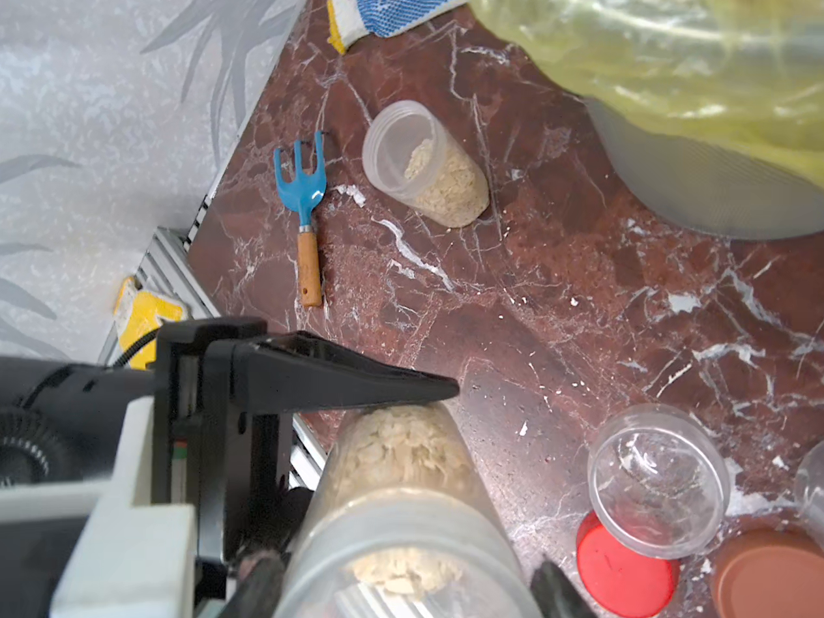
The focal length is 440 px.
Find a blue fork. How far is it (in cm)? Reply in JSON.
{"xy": [301, 193], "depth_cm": 51.8}
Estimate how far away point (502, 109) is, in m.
0.418
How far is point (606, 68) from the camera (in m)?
0.115
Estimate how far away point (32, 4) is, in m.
0.462
